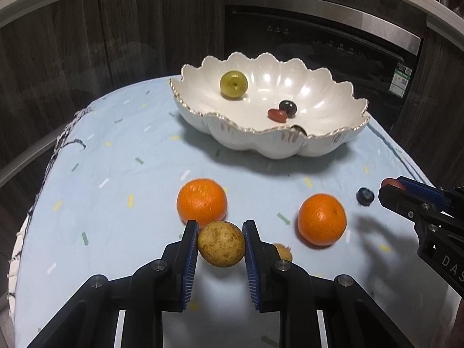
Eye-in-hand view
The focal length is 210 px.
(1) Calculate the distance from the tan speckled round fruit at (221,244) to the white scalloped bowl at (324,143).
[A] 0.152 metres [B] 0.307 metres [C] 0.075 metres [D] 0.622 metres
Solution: [A]
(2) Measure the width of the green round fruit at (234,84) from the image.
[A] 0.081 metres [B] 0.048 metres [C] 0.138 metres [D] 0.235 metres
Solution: [B]
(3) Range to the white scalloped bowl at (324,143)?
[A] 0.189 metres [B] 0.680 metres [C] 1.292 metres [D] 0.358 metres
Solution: [A]
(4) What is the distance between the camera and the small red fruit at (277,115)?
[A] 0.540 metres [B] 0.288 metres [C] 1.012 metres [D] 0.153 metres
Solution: [B]
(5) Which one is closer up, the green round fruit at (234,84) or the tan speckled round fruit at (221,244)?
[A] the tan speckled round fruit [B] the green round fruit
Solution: [A]
